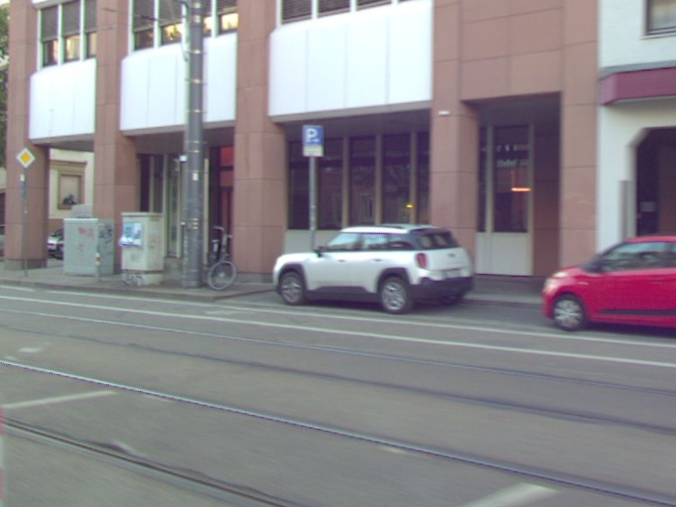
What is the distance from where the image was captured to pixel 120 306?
1860cm

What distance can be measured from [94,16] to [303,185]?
779cm

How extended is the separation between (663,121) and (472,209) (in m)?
4.40

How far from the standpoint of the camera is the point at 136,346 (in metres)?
11.7

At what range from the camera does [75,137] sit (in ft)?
90.1

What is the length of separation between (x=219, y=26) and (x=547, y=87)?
33.4 feet

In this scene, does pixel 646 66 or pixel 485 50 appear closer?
pixel 646 66

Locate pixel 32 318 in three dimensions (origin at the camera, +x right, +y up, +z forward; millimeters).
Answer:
(-4984, -1011, 15924)

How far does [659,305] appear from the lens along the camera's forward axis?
1260cm

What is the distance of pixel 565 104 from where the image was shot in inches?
687

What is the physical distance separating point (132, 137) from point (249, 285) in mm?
6308

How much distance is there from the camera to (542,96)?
54.2 ft

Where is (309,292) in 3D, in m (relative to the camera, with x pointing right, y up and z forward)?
(-0.49, -0.70, 17.51)

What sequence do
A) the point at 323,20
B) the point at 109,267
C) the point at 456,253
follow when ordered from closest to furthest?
the point at 456,253
the point at 323,20
the point at 109,267

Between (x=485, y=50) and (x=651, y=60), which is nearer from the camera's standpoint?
(x=651, y=60)

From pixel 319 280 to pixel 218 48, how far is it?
824cm

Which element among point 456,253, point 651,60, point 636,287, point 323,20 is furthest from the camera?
point 323,20

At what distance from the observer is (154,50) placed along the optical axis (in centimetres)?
2511

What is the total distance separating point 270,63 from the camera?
856 inches

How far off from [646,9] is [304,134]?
34.4ft

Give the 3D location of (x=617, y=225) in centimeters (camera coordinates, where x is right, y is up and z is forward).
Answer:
(484, 47, 1559)

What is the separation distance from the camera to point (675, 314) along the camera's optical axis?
12391 millimetres
